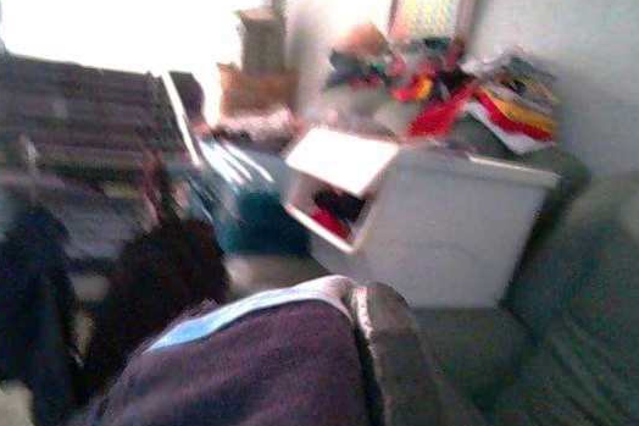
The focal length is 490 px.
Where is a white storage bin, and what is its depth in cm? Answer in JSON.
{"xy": [476, 228], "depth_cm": 83.9}
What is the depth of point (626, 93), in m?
0.942
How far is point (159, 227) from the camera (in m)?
0.648
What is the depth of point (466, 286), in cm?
88.0
